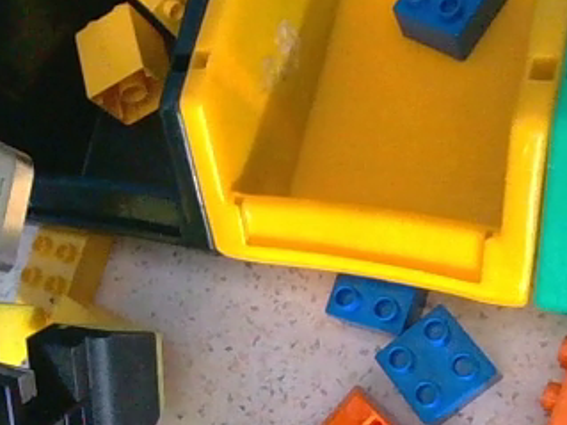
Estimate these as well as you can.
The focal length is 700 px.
[request] Can you estimate how wide the blue brick located at 434,365 actually is (centimeters)?
[reply] Something like 3.1 centimetres.
[request] Can you tell how far the yellow bin is from the camera (centimeters)?
[reply] That's 29.3 centimetres.
[request] Quick one: depth of the blue brick located at 434,365 (centimeters)?
[reply] Roughly 24.7 centimetres from the viewpoint.
[request] Report the depth value at the blue lego located at 450,2. Answer in centimeters.
[reply] Roughly 26.7 centimetres from the viewpoint.
